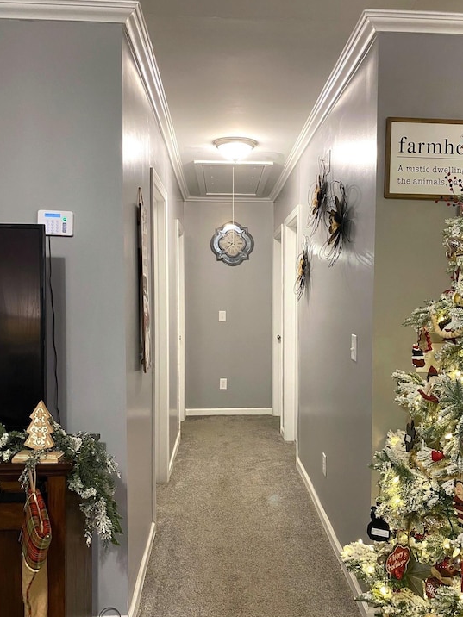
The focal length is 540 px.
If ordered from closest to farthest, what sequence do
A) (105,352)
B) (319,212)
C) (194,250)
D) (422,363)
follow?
(422,363)
(105,352)
(319,212)
(194,250)

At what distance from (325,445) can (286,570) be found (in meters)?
0.76

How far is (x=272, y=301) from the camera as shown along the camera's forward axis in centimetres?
615

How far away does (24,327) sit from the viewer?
193 centimetres

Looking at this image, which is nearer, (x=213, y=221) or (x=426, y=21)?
(x=426, y=21)

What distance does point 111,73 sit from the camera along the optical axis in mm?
2187

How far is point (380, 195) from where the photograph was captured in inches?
89.1

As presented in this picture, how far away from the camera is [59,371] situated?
2.18 meters

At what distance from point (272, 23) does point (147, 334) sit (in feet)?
4.84

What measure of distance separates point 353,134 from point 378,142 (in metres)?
0.40

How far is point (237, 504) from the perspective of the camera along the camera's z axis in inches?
141

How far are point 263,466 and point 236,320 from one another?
7.09ft

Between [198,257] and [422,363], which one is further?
[198,257]

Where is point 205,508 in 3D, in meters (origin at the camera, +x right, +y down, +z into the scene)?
(-0.17, 1.30, 3.50)

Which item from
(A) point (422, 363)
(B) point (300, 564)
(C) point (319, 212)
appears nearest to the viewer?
(A) point (422, 363)

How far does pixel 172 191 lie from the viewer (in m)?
4.54

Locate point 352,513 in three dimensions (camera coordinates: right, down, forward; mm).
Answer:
(581, 986, 2574)

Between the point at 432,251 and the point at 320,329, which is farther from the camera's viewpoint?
the point at 320,329

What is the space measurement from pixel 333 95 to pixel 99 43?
4.25 feet

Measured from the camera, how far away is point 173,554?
291 centimetres

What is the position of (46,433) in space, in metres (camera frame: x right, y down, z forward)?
(-0.63, 0.42, 1.84)

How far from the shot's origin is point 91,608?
215cm

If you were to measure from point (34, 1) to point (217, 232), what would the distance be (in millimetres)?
4054
